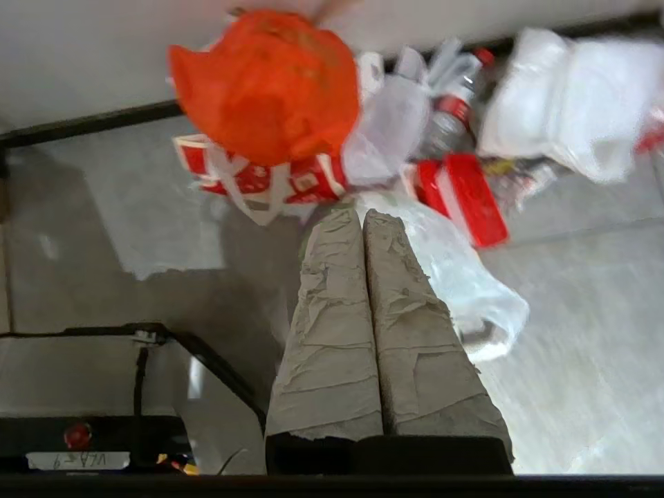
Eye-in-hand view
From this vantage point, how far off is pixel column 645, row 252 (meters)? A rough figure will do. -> 0.80 meters.
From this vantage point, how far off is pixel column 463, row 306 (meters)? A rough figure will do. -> 0.70 meters.
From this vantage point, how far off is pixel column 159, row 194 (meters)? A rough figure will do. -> 0.83 meters.
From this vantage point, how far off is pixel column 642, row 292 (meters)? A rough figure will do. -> 0.79 meters.
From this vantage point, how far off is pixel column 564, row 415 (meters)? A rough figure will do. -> 0.77 meters.
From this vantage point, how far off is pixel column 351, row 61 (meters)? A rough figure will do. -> 0.60 meters.
